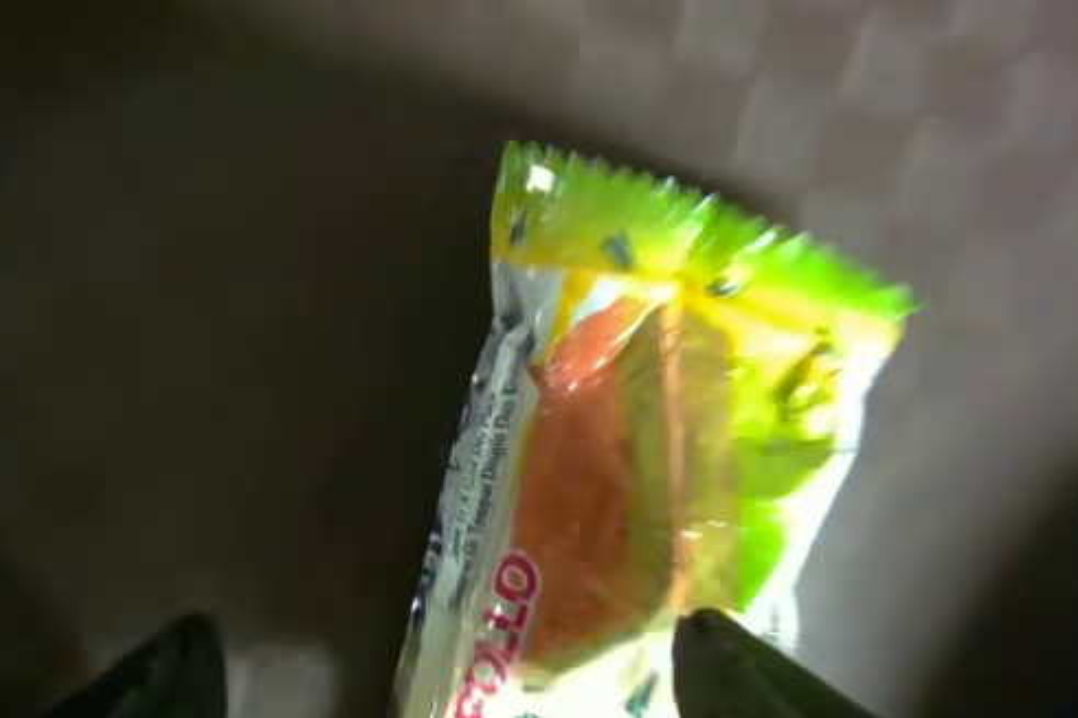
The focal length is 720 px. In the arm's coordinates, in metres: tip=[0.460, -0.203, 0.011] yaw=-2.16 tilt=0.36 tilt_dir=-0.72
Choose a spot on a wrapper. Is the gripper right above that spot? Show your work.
Wrapper: pixel (635, 460)
Spot straight below the gripper: (437, 649)
Error right in the picture ≈ 0.024 m
Error up in the picture ≈ 0.027 m
Picture right, in the arm's axes = (cos(yaw), sin(yaw)) = (cos(-2.16), sin(-2.16)) = (-0.556, -0.831)
Picture up, in the arm's axes = (-sin(yaw), cos(yaw)) = (0.831, -0.556)
Move = error right * picture right + error up * picture up = 0.024 * (-0.556, -0.831) + 0.027 * (0.831, -0.556) = (0.009, -0.035) m
Goal = tip + move = (0.460, -0.203) + (0.009, -0.035) = (0.469, -0.238) m
Distance to move = sqrt(0.009^2 + (-0.035)^2) = 0.036 m
Lined up (within 0.02 m)? 0.036 >= 0.02, so no
